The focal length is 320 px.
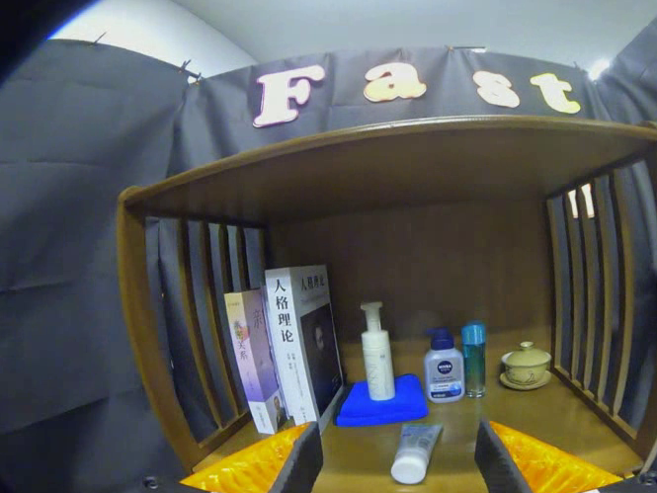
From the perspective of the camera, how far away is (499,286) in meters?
0.502

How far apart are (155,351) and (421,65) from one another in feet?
4.564

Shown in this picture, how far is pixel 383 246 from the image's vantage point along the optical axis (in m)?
0.576

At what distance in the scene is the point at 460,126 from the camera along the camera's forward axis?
23.2 cm

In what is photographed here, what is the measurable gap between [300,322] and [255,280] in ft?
0.773

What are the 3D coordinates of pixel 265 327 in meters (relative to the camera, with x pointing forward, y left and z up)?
(0.444, 0.094, -0.127)

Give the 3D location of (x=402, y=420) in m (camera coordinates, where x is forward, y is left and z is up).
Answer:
(0.382, -0.094, -0.277)

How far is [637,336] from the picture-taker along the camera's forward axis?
631 millimetres

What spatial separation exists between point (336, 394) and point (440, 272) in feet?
0.985

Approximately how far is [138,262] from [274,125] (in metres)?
1.061

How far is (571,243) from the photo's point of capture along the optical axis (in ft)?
1.253

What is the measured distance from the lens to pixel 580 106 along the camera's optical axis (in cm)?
89.5

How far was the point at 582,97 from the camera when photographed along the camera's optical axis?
89.4 centimetres

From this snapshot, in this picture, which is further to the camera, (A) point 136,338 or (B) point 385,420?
(B) point 385,420

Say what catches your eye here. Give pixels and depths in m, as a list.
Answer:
- countertop [543,415]: 0.302 m
- white pump bottle [377,353]: 0.458 m
- small white tube [415,452]: 0.250 m
- blue-capped bottle [445,368]: 0.416 m
- blue cloth [385,410]: 0.395 m

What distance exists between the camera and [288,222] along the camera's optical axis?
0.625 m

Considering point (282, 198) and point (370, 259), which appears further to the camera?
point (370, 259)
